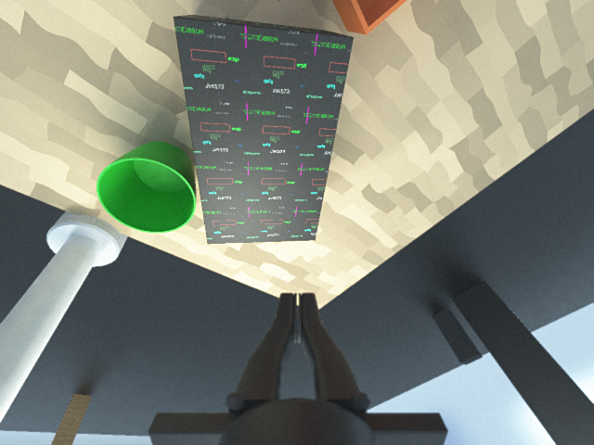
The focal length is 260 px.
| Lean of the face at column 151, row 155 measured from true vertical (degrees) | 7 |
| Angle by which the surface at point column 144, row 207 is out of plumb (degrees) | 10 |
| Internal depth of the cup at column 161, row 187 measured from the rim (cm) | 7.3 |
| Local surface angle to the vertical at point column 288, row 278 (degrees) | 90 |
